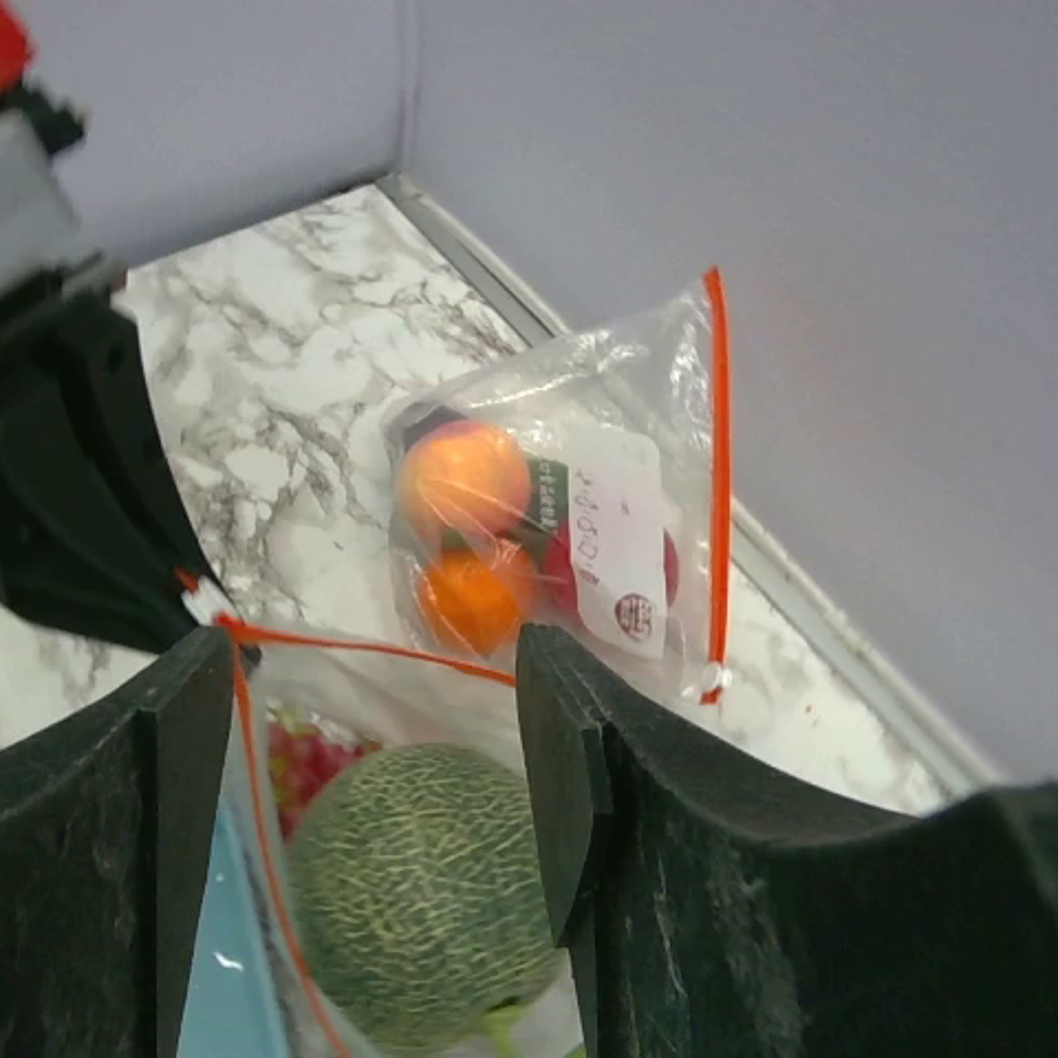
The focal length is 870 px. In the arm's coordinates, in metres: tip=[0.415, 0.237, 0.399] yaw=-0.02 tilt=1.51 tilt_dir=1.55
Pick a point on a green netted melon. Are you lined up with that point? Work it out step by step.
Green netted melon: pixel (413, 858)
Where the gripper would land, going straight down: (385, 918)
Offset right in the picture ~ 0.011 m
Offset up in the picture ~ 0.020 m
Picture right, in the arm's axes = (cos(yaw), sin(yaw)) = (cos(-0.02), sin(-0.02)) = (1.000, -0.020)
Picture up, in the arm's axes = (-sin(yaw), cos(yaw)) = (0.020, 1.000)
Move = offset right * picture right + offset up * picture up = 0.011 * (1.000, -0.020) + 0.020 * (0.020, 1.000) = (0.011, 0.020) m
New position = tip + move = (0.415, 0.237) + (0.011, 0.020) = (0.426, 0.257) m
Length of the move = sqrt(0.011**2 + 0.020**2) = 0.023 m
Lined up (within 0.02 m)? 0.023 >= 0.02, so no
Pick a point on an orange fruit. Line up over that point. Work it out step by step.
Orange fruit: pixel (477, 600)
Where the gripper would land, going straight down: (385, 918)
Offset right in the picture ~ 0.052 m
Offset up in the picture ~ 0.193 m
Picture right, in the arm's axes = (cos(yaw), sin(yaw)) = (cos(-0.02), sin(-0.02)) = (1.000, -0.020)
Picture up, in the arm's axes = (-sin(yaw), cos(yaw)) = (0.020, 1.000)
Move = offset right * picture right + offset up * picture up = 0.052 * (1.000, -0.020) + 0.193 * (0.020, 1.000) = (0.056, 0.192) m
New position = tip + move = (0.415, 0.237) + (0.056, 0.192) = (0.471, 0.429) m
Length of the move = sqrt(0.056**2 + 0.192**2) = 0.200 m
Lined up before moving (within 0.02 m)? 0.200 >= 0.02, so no
